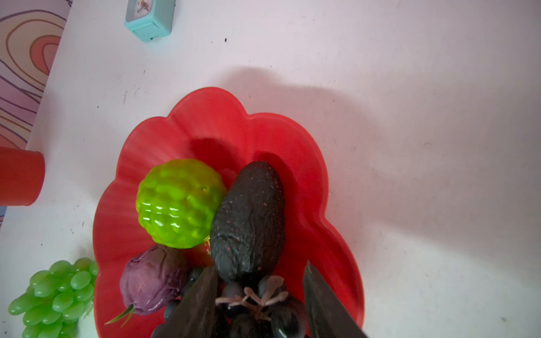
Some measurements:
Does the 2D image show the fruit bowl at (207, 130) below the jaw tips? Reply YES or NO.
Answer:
NO.
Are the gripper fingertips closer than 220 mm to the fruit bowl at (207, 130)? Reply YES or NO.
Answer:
YES.
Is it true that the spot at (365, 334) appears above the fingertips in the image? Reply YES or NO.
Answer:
NO.
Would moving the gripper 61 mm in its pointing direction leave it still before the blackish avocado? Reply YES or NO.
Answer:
NO.
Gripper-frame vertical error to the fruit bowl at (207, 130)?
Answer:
34 mm up.
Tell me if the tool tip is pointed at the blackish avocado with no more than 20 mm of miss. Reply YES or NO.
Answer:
YES.
